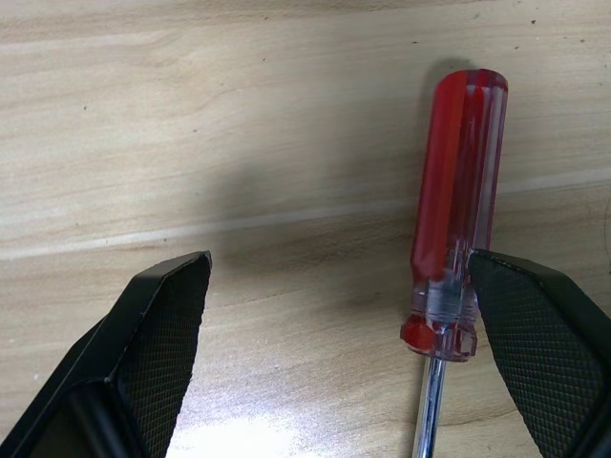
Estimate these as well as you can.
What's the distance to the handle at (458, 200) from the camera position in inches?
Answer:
4.4
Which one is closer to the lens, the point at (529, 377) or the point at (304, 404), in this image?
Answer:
point at (529, 377)
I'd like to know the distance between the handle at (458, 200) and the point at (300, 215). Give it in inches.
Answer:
1.9
